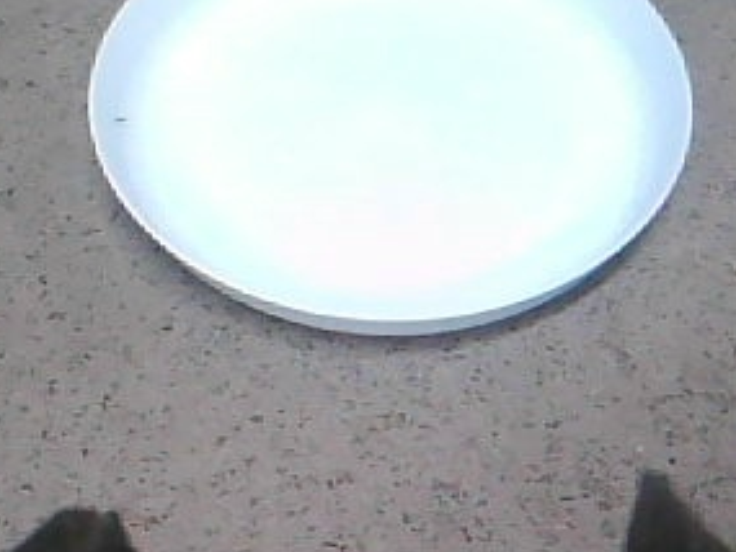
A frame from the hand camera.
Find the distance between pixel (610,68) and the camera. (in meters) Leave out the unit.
0.413
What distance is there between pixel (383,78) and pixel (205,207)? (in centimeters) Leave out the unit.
7.9
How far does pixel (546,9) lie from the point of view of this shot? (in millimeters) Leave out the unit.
431
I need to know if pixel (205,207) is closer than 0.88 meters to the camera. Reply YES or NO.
YES
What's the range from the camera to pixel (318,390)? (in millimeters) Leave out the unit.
344
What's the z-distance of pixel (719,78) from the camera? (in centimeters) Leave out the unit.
42.2
